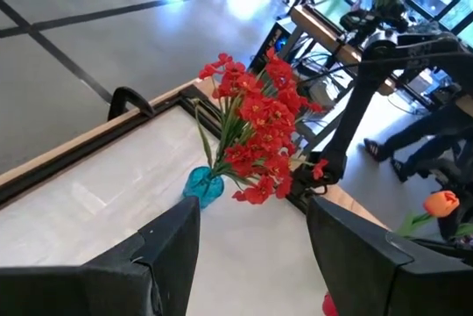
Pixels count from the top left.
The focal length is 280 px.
The side offset from the fingertips to the smaller blue vase works out to 55 mm left.
To be level with the smaller blue vase, the gripper must still advance 381 mm.
